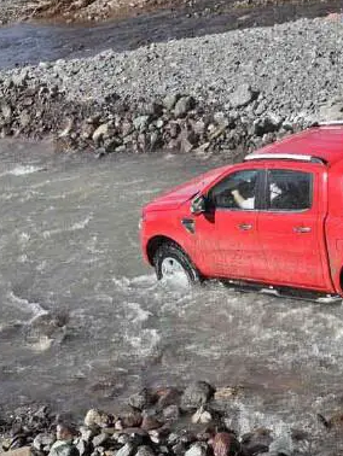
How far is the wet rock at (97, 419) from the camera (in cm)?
896.1
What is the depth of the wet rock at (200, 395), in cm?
916.4
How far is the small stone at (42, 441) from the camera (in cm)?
861.7
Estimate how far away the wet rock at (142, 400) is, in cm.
925.8
